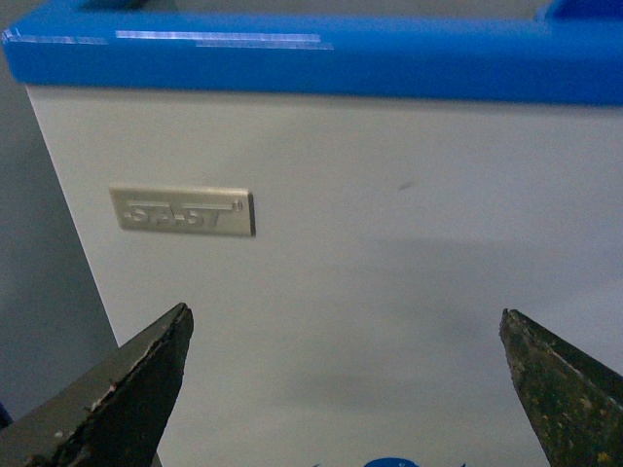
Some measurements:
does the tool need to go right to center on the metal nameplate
No
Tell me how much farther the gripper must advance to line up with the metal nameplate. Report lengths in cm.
Approximately 11.7 cm.
